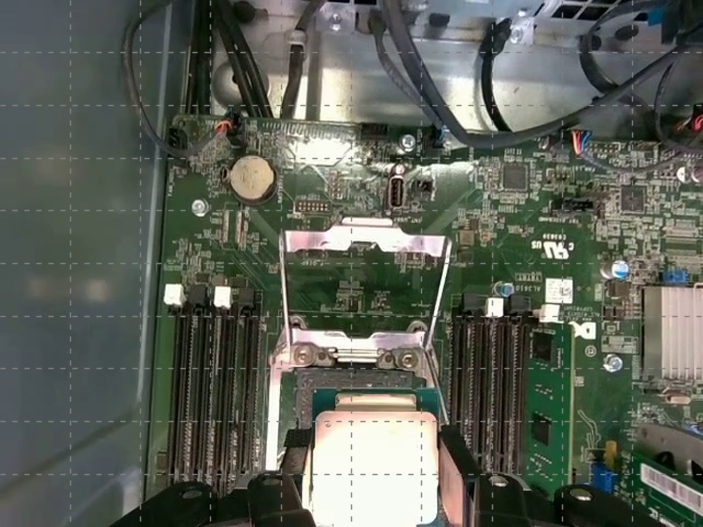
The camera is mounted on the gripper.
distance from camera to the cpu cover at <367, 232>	14.9 cm
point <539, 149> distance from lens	20.7 cm
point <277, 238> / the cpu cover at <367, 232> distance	6.4 cm
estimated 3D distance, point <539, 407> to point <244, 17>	23.4 cm
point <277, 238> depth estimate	20.0 cm
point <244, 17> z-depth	22.1 cm
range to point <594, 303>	20.4 cm
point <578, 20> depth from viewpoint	21.8 cm
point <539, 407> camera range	18.4 cm
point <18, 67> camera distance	10.8 cm
